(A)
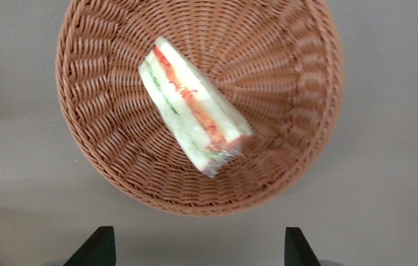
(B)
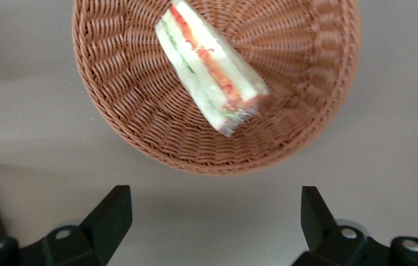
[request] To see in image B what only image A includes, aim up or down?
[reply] up
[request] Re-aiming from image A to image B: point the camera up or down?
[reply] down
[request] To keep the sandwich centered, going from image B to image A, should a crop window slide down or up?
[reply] down
